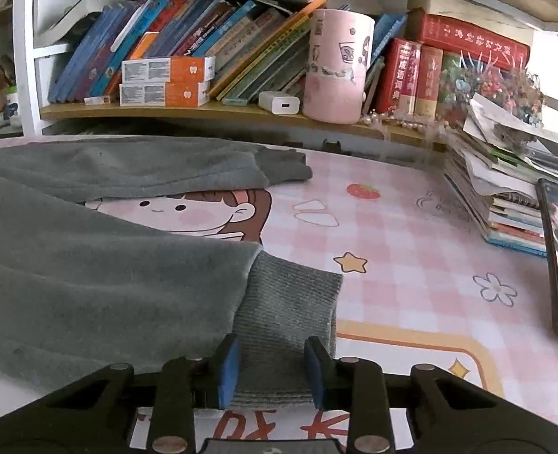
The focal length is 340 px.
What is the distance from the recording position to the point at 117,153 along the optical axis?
1.236 feet

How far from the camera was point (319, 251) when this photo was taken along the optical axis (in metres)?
0.254

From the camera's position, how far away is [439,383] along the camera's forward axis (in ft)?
0.240

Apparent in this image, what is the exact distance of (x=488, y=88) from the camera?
41.3cm

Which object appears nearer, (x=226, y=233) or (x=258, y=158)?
(x=226, y=233)

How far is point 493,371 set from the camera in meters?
0.163

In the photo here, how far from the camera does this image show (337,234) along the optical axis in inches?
10.92

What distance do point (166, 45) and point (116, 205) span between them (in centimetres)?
34.8

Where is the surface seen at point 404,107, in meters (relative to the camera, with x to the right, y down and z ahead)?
(0.205, -0.200, 0.515)

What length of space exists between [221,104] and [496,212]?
1.344ft

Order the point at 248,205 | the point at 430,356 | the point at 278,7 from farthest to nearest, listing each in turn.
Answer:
the point at 278,7
the point at 248,205
the point at 430,356

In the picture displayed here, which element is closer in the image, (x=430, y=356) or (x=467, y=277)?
(x=430, y=356)

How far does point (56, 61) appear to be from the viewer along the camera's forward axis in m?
0.533

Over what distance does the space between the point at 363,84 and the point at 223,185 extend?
25.7 centimetres

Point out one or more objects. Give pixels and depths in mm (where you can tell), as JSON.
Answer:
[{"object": "pink mug", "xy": [340, 67], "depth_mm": 409}, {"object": "bookshelf", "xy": [208, 111], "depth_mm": 480}, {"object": "grey sweater", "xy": [66, 251]}, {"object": "pink checked mat", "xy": [397, 251], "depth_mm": 265}]

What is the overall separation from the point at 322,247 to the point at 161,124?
467 mm

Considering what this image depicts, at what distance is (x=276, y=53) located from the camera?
483 millimetres

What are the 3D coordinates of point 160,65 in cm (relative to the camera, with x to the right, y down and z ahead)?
(-17.5, -24.9, 46.0)
